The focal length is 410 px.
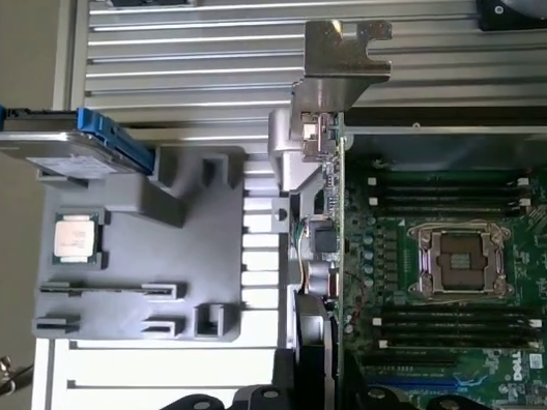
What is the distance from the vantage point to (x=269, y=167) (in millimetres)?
445

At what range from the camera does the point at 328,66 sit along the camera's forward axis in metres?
0.114

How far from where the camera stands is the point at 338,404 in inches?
4.81

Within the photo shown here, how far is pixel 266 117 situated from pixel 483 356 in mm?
330

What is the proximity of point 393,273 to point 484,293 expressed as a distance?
91 millimetres

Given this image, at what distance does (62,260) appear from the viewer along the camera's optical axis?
0.426 m

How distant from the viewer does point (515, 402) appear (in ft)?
1.224

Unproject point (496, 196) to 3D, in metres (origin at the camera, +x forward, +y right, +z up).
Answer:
(0.402, 0.224, 0.009)

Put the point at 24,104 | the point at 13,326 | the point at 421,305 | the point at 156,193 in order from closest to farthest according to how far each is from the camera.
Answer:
the point at 156,193 < the point at 421,305 < the point at 13,326 < the point at 24,104

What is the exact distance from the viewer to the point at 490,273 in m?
0.389

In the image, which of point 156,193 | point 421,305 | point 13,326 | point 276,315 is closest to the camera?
point 156,193

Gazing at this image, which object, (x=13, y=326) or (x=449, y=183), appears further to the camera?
(x=13, y=326)

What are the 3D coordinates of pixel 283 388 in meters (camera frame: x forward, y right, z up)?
(0.107, 0.003, -0.049)

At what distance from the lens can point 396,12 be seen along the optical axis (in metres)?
0.468

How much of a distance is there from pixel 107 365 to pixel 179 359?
0.259 ft

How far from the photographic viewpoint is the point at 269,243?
43.4cm

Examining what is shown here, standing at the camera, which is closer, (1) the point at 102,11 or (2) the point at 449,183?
(2) the point at 449,183

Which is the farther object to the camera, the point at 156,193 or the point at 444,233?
the point at 444,233

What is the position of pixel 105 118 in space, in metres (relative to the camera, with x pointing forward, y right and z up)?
(0.311, -0.127, 0.065)

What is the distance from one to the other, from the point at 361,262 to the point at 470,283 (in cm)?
10.8

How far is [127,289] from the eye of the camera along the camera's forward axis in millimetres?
431

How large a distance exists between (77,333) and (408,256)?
0.352m

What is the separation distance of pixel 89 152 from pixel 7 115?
6.1 centimetres
